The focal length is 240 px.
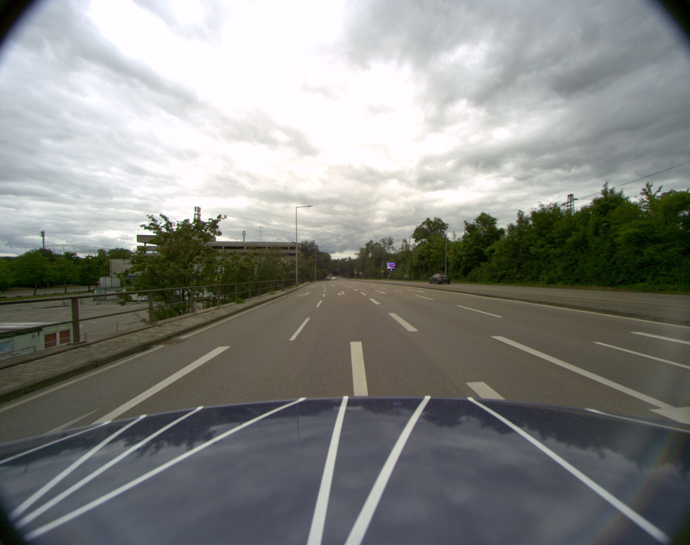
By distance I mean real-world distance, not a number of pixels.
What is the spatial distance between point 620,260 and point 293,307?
840 inches

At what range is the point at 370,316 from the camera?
946 centimetres

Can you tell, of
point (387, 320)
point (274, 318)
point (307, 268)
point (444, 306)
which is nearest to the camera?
point (387, 320)

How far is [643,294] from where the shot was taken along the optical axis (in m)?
13.9

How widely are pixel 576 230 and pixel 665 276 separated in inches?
278

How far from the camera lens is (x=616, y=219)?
17.8 m

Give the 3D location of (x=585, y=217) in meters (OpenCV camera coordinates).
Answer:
(18.78, -4.50, 19.04)

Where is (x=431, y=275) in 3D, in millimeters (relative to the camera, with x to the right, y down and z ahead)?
(16082, -43, 45976)

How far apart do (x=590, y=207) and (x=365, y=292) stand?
818 inches

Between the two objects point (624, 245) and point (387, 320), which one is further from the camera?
point (624, 245)

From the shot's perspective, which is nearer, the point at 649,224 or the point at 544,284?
the point at 649,224

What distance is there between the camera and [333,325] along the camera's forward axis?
317 inches

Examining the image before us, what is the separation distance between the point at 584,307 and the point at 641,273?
11.5 m

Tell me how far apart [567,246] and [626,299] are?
31.7ft

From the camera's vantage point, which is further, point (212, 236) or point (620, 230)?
point (620, 230)

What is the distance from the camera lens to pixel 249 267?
1575cm

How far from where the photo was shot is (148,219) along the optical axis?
13.9 metres

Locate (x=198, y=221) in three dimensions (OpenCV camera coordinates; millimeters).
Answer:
(-8964, -3258, 14661)

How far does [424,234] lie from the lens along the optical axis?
50913mm

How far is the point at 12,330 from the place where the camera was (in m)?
16.6

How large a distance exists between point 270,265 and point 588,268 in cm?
2630

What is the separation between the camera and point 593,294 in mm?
14587

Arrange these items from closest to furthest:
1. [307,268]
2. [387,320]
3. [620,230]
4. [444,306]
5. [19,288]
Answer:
[387,320], [444,306], [620,230], [307,268], [19,288]
